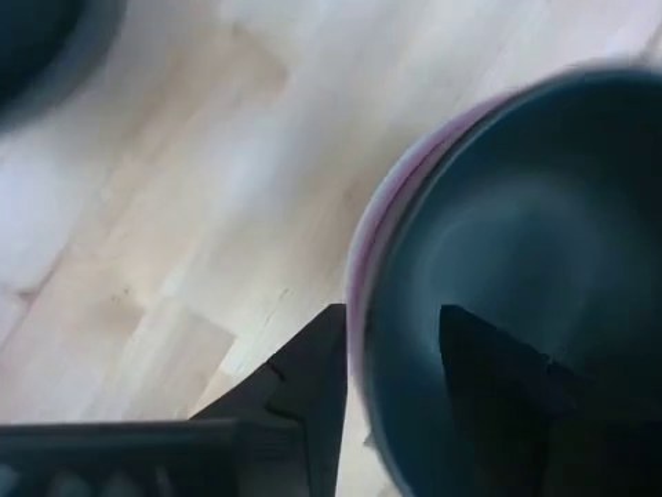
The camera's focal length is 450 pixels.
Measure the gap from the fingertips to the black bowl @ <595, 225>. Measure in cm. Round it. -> 10 cm
